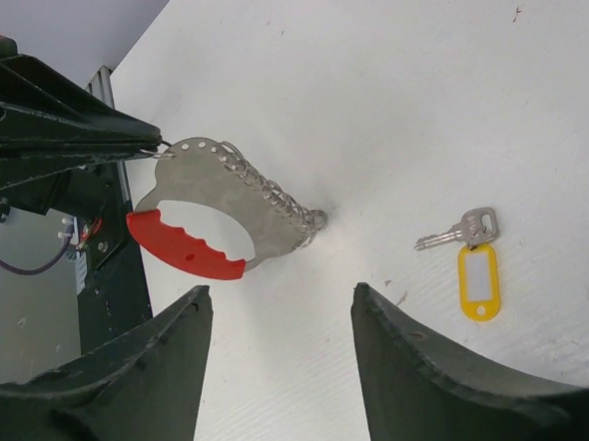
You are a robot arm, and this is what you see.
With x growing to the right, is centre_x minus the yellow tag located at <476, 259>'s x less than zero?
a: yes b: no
a: yes
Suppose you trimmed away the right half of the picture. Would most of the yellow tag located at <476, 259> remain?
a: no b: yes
a: no
